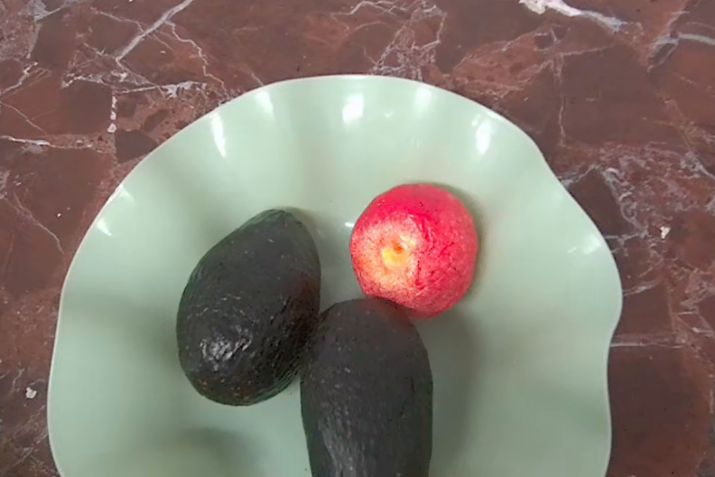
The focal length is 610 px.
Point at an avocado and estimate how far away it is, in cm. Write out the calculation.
Pixel: (367, 367)
Opposite edges: (303, 423), (431, 423)
Size in the image = 431 - 303 = 128 px
Real size ≈ 5.0 cm
Depth = focal length × real size / size in the image = 610 × 5.0 / 128 = 23.8 cm
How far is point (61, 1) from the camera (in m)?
0.44
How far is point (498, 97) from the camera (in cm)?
35.5
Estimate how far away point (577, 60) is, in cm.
35.8
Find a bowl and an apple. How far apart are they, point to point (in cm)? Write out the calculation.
Bowl: pixel (187, 472), depth ≈ 25.5 cm
Apple: pixel (415, 238), depth ≈ 25.7 cm
Offset in the image plane ≈ 13.2 cm
Depth offset = 25.7 - 25.5 = 0.2 cm
Straight-line distance = √(offset in the image plane² + depth offset²) = √(13.2² + 0.2²) = 13.2 cm
